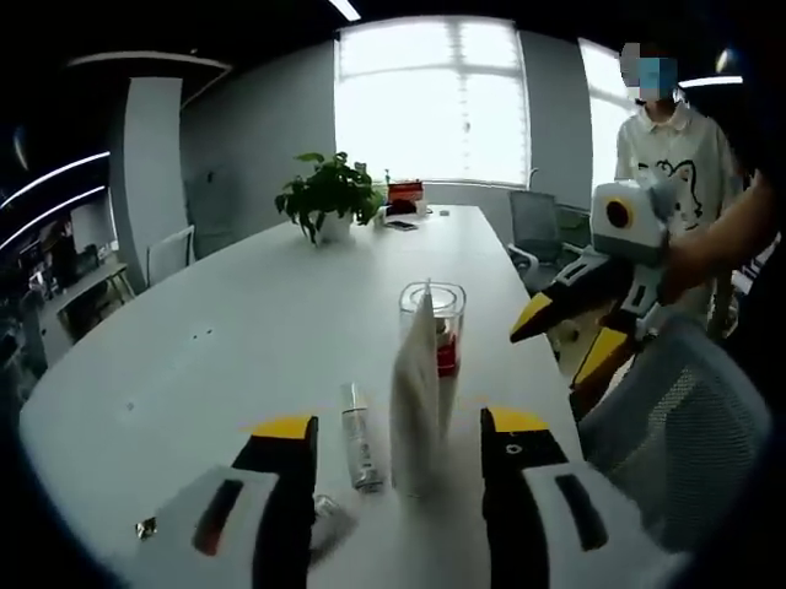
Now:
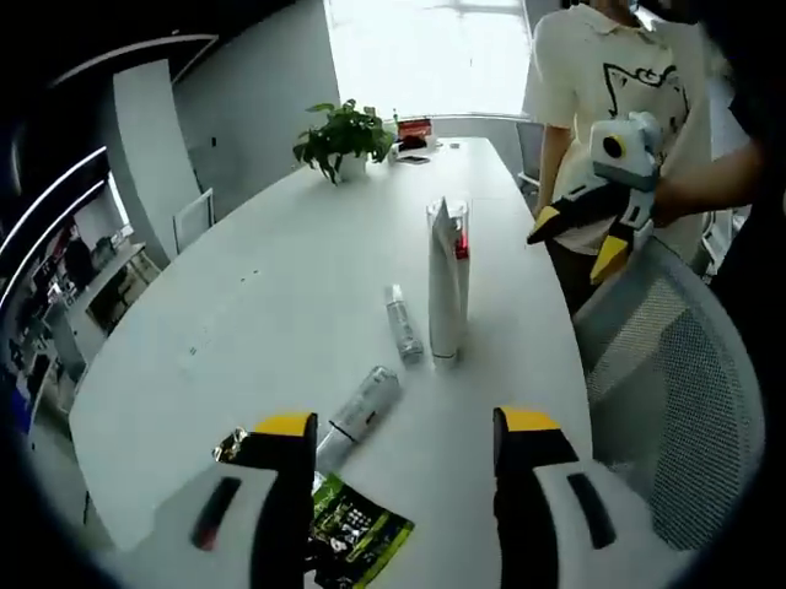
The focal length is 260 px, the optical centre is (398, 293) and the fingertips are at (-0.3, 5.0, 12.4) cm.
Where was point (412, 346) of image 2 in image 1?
[368, 476]
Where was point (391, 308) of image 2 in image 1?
[347, 417]
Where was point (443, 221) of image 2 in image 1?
[425, 318]
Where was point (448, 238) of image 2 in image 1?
[429, 343]
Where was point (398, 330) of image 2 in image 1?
[353, 450]
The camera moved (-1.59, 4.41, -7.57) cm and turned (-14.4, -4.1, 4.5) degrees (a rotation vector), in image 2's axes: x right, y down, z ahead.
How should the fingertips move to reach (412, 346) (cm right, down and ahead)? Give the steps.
Same point in image 1: (368, 476)
Lens distortion: too large to triangulate
Depth by eye ≈ 28.2 cm
Right of the camera = (x - centre x) × depth / focal length = (412 - 398) × 28.2 / 260 = 1.5 cm
Down from the camera = (y - centre y) × depth / focal length = (346 - 293) × 28.2 / 260 = 5.7 cm
Offset = (right, down, depth) - fingertips = (1.5, 5.7, 28.2) - (-0.3, 5.0, 12.4) = (1.8, 0.7, 15.8) cm
Between the fingers? no
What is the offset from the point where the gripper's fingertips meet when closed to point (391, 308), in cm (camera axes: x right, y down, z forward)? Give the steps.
Same point in image 1: (347, 417)
Lens distortion: too large to triangulate
Depth by eye ≈ 33.4 cm
Right of the camera = (x - centre x) × depth / focal length = (391 - 398) × 33.4 / 260 = -0.9 cm
Down from the camera = (y - centre y) × depth / focal length = (308 - 293) × 33.4 / 260 = 1.9 cm
Offset = (right, down, depth) - fingertips = (-0.9, 1.9, 33.4) - (-0.3, 5.0, 12.4) = (-0.6, -3.1, 21.0) cm
Between the fingers? no
